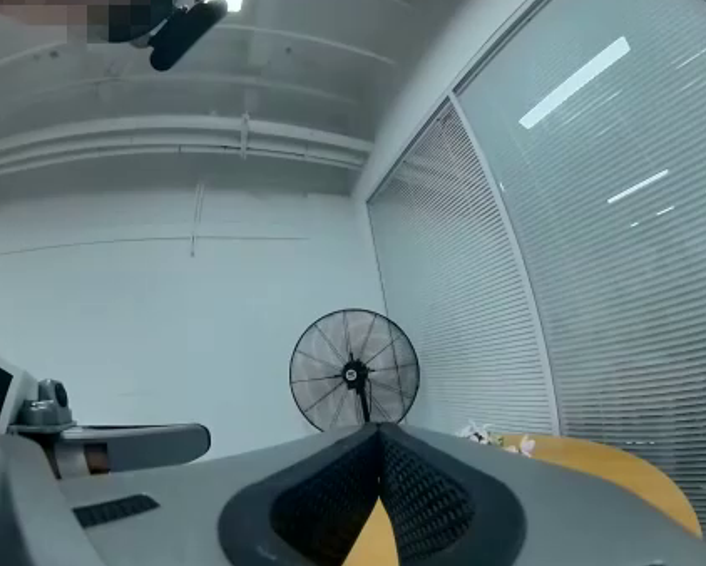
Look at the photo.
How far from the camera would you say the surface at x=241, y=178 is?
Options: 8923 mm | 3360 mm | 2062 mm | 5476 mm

2062 mm

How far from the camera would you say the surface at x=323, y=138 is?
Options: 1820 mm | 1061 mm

1820 mm

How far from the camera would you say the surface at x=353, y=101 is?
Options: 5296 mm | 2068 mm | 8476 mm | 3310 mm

2068 mm

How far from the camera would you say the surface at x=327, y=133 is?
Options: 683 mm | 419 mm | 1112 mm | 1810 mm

1810 mm

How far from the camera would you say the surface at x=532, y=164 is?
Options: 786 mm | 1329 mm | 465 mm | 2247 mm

786 mm

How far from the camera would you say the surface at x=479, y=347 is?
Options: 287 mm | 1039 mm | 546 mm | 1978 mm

1039 mm

